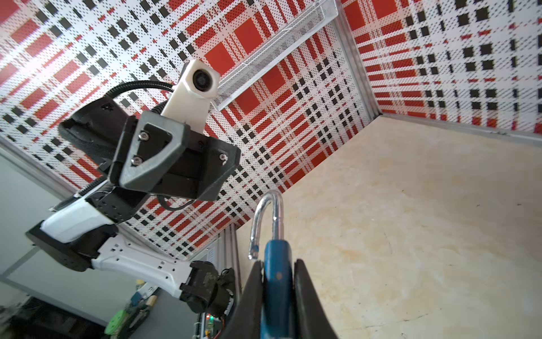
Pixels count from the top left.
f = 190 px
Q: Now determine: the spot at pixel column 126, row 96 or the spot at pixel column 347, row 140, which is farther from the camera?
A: The spot at pixel column 347, row 140
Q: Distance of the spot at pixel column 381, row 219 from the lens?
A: 44.6cm
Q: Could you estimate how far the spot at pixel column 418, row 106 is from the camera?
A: 62.2cm
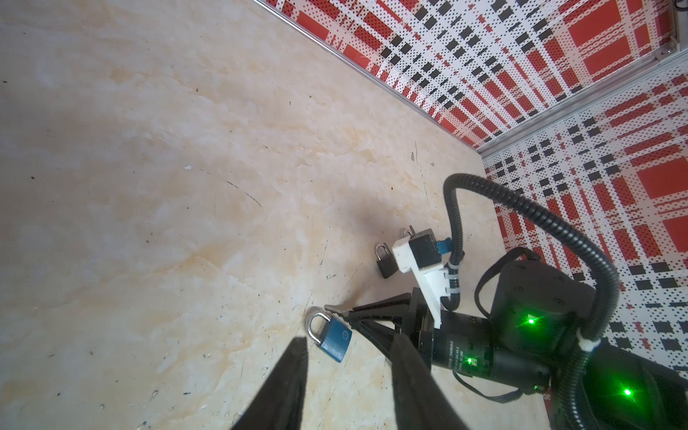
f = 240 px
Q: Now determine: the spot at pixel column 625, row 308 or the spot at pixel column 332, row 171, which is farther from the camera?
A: The spot at pixel column 625, row 308
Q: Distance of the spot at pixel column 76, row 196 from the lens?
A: 21.1cm
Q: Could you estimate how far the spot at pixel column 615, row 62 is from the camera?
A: 58.2cm
